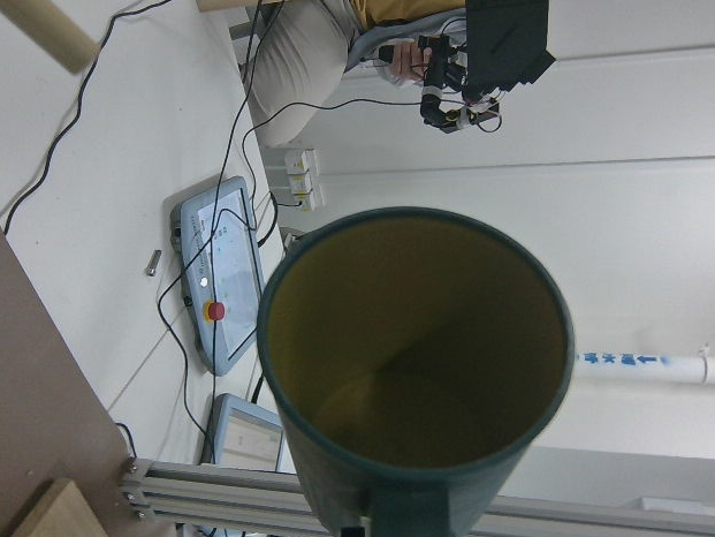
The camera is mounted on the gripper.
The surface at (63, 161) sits 0.598 m from the camera.
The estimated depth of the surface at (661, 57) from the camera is 1.993 m.
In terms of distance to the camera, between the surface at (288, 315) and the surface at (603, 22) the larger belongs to the surface at (603, 22).
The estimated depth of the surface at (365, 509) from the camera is 0.120 m.
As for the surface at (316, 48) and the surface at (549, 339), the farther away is the surface at (316, 48).
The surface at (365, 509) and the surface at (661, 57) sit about 2.347 m from each other.
